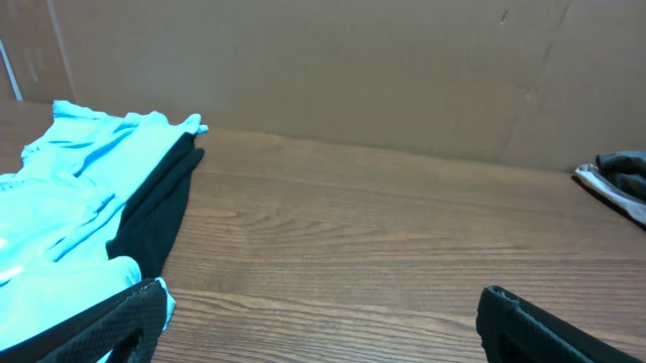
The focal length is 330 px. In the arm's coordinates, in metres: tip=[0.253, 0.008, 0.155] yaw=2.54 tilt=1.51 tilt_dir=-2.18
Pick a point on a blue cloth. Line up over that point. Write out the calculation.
Blue cloth: at (97, 152)
Where the gripper would land: below the image
Error right in the image ~ -0.274 m
Error up in the image ~ 0.311 m
Image right, in the arm's axes = (cos(yaw), sin(yaw)) = (cos(2.54), sin(2.54)) = (-0.824, 0.566)
Image up, in the arm's axes = (-sin(yaw), cos(yaw)) = (-0.566, -0.824)
Move = error right * image right + error up * image up = -0.274 * (-0.824, 0.566) + 0.311 * (-0.566, -0.824) = (0.050, -0.411) m
Goal = tip + move = (0.253, 0.008) + (0.050, -0.411) = (0.303, -0.403) m
Length of the move = sqrt(0.050**2 + (-0.411)**2) = 0.414 m
Lined up before moving (within 0.02 m)? 0.414 >= 0.02, so no
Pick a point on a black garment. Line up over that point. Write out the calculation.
Black garment: at (155, 206)
Where the gripper would land: below the image
Error right in the image ~ -0.168 m
Error up in the image ~ 0.238 m
Image right, in the arm's axes = (cos(yaw), sin(yaw)) = (cos(2.54), sin(2.54)) = (-0.824, 0.566)
Image up, in the arm's axes = (-sin(yaw), cos(yaw)) = (-0.566, -0.824)
Move = error right * image right + error up * image up = -0.168 * (-0.824, 0.566) + 0.238 * (-0.566, -0.824) = (0.004, -0.291) m
Goal = tip + move = (0.253, 0.008) + (0.004, -0.291) = (0.257, -0.283) m
Length of the move = sqrt(0.004**2 + (-0.291)**2) = 0.291 m
Lined up before moving (within 0.02 m)? 0.291 >= 0.02, so no
